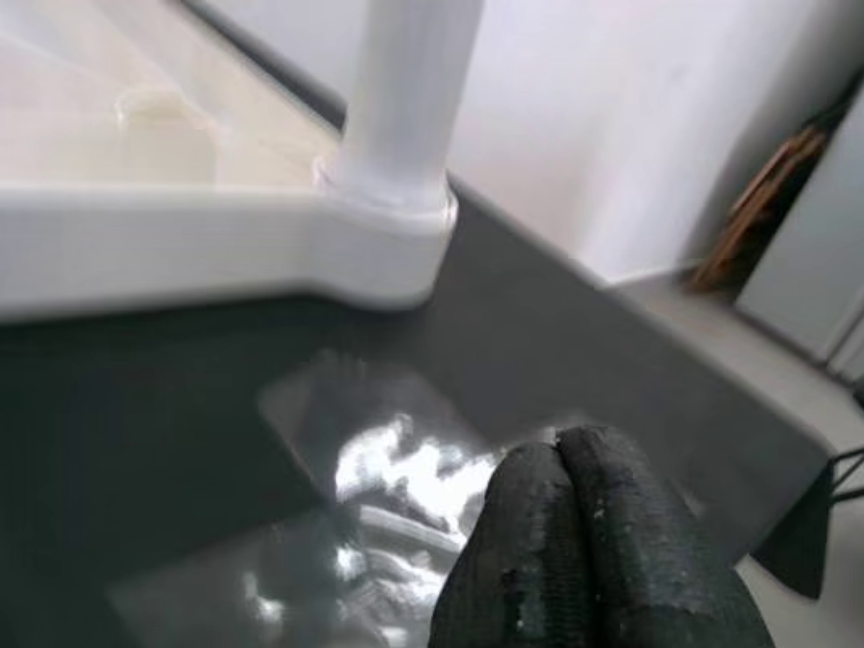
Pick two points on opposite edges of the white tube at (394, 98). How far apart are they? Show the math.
Physical span: about 4.6 cm
Endpoints: (354, 92), (456, 109)
Apparent span = sqrt((456 - 354)^2 + (109 - 92)^2) = 103 px
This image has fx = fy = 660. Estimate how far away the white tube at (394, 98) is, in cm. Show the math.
Depth = focal length * physical span / apparent span = 660 * 4.6 / 103 = 29.5 cm
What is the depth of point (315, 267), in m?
0.296
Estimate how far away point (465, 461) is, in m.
0.230
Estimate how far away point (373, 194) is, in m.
0.311
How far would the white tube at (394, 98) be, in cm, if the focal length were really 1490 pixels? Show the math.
Depth = focal length * physical span / apparent span = 1490 * 4.6 / 103 = 66.5 cm
